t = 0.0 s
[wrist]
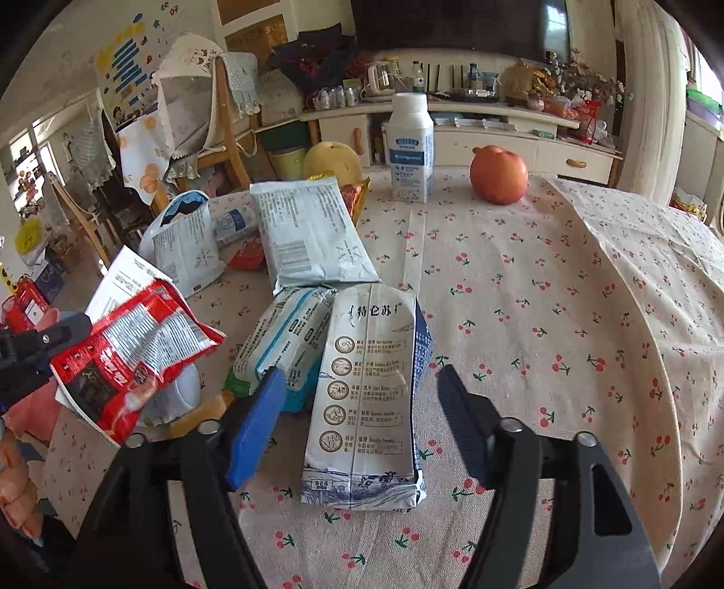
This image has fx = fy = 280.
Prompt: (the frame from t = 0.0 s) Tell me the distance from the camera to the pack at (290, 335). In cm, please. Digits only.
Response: 17.3

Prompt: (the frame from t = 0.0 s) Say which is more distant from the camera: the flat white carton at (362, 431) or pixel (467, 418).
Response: flat white carton at (362, 431)

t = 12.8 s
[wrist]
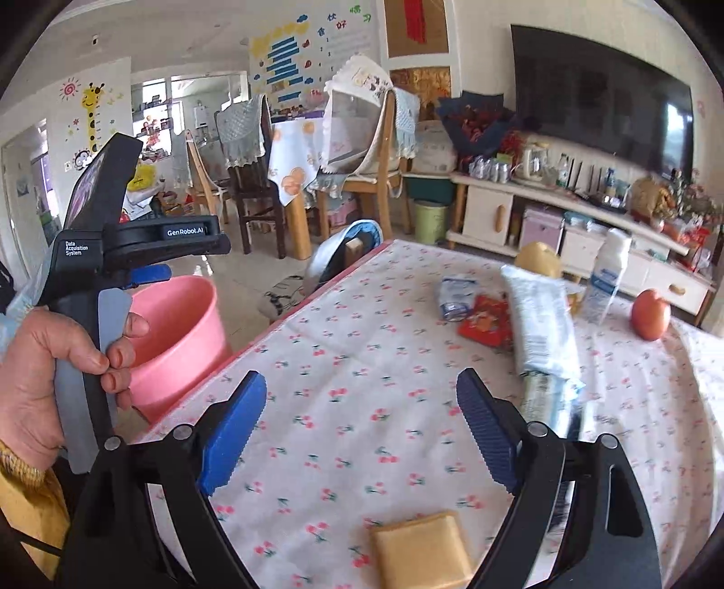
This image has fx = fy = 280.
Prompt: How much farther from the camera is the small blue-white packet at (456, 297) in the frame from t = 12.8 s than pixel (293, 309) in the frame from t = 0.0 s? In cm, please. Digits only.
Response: 15.3

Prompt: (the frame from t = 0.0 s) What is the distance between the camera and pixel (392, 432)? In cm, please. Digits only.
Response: 12.3

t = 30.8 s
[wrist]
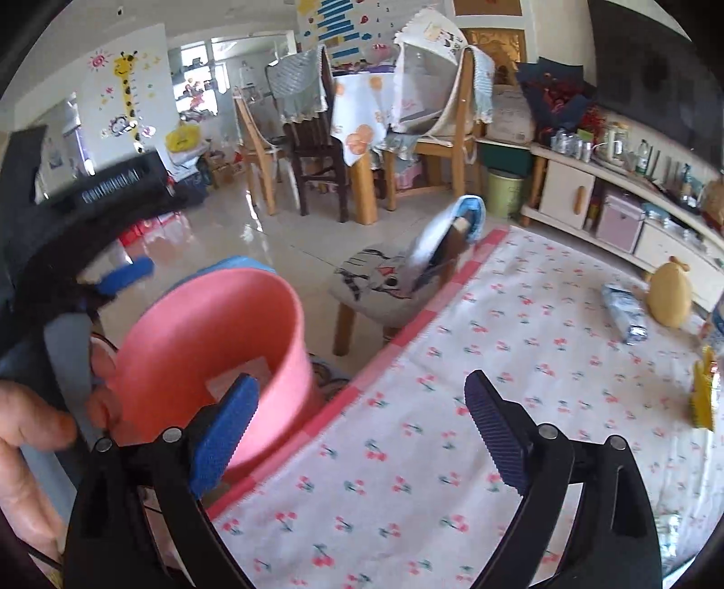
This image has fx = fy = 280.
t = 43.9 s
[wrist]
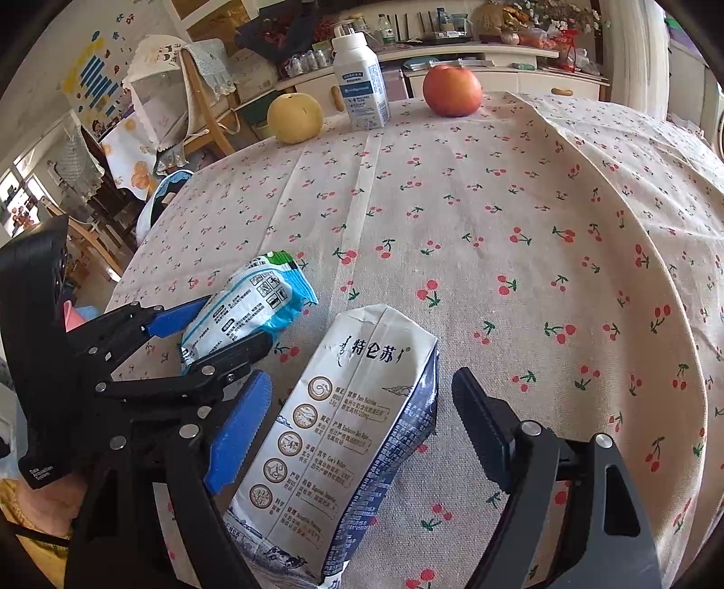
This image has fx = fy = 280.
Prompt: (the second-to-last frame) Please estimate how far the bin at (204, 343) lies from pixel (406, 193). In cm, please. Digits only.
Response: 158.5

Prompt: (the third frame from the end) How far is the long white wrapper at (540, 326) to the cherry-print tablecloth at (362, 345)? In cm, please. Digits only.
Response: 20.0

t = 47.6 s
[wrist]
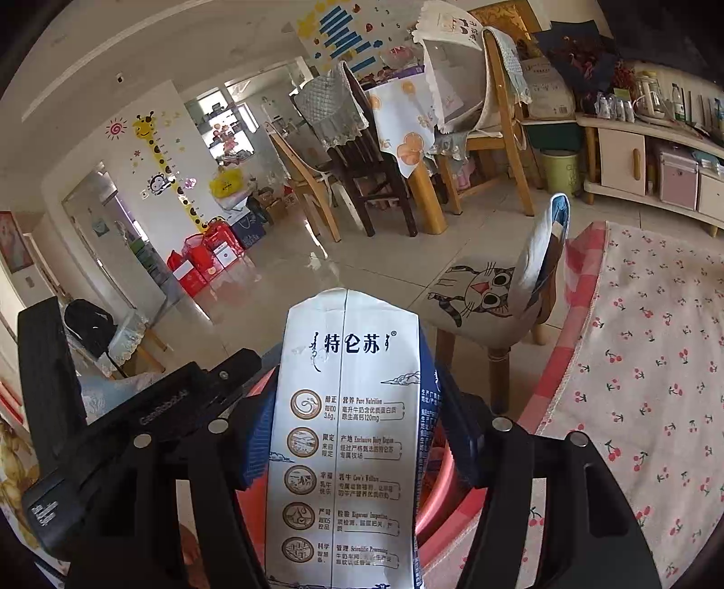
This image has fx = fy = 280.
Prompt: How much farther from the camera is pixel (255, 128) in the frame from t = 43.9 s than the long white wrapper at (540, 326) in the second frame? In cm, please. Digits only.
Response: 107.0

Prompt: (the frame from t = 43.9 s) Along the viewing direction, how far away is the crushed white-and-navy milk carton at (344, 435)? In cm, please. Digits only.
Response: 9.9

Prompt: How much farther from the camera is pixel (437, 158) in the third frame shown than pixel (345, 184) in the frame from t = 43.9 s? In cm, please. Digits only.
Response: 142.7

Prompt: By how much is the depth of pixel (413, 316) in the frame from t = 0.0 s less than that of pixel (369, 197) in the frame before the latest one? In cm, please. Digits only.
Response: 5.0

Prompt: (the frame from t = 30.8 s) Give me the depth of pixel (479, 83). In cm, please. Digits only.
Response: 85.0

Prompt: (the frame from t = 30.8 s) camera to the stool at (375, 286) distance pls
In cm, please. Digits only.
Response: 62.0

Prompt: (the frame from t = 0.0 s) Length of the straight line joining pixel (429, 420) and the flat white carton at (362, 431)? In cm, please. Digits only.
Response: 4.6

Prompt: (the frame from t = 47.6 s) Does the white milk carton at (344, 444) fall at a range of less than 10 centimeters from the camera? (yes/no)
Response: Yes.

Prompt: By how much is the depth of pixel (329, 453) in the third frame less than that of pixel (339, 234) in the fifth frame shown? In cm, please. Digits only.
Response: 161.2

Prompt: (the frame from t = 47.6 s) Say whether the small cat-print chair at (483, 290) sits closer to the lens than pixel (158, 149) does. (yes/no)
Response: Yes.

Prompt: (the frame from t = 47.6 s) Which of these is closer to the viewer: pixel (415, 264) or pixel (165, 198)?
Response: pixel (415, 264)

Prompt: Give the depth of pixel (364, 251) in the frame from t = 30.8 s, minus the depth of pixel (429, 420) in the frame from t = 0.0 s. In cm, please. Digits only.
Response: 59.0

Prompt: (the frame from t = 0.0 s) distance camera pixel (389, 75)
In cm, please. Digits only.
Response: 105.3

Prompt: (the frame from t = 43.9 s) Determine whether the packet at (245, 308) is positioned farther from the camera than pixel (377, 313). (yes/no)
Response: Yes.

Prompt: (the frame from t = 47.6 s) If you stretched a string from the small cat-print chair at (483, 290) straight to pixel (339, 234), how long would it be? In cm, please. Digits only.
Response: 135.8

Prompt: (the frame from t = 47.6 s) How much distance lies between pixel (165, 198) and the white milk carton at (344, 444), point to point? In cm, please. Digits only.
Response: 323.7

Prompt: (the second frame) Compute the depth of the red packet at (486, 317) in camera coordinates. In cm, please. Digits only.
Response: 30.9

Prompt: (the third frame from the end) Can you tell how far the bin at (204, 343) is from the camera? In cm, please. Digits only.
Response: 30.5

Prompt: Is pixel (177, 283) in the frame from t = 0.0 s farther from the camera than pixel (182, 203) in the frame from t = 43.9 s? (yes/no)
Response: No.

